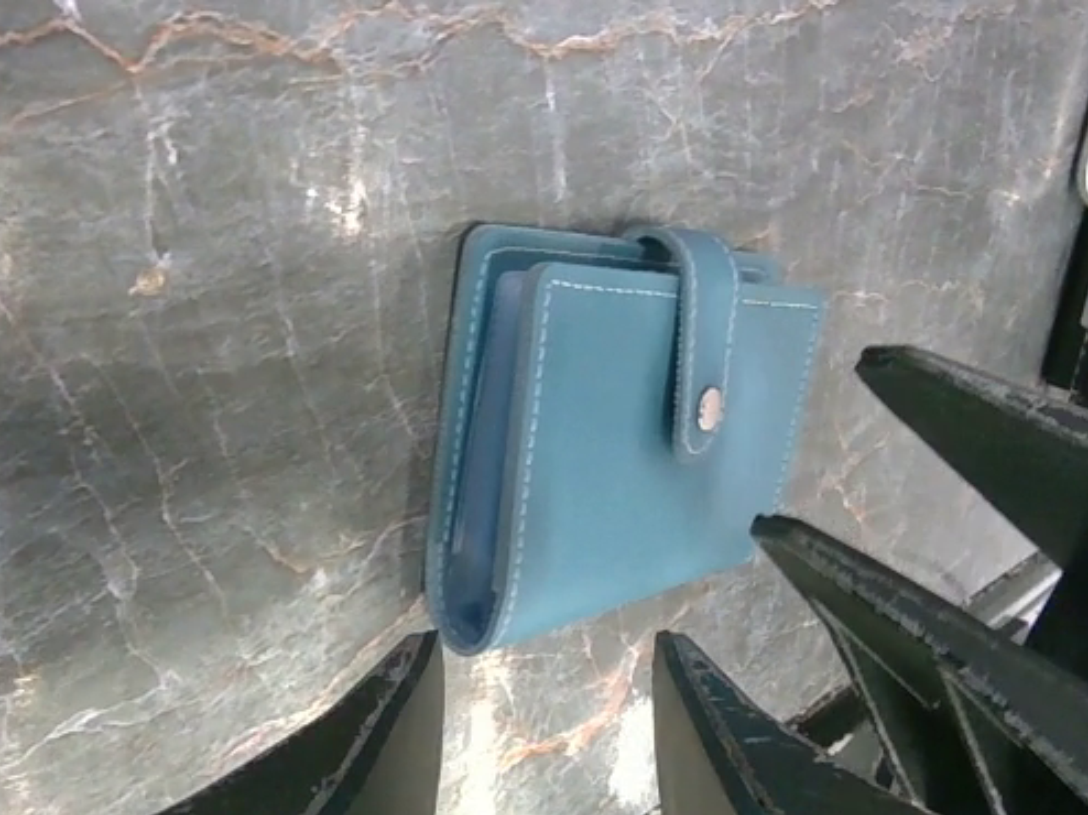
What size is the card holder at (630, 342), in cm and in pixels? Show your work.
Real span ≈ 7.8 cm
Edge pixels: (603, 611), (646, 228)
Apparent span = √((646 - 603)² + (611 - 228)²) = 385 px
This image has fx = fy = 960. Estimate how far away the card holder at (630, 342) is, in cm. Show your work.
Distance from the camera = focal length × real span / apparent span = 960 × 7.8 / 385 = 19.4 cm
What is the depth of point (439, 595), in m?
0.183
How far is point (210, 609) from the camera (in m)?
0.150
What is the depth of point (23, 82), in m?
0.107
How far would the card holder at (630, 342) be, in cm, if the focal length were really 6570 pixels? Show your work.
Distance from the camera = focal length × real span / apparent span = 6570 × 7.8 / 385 = 133.1 cm
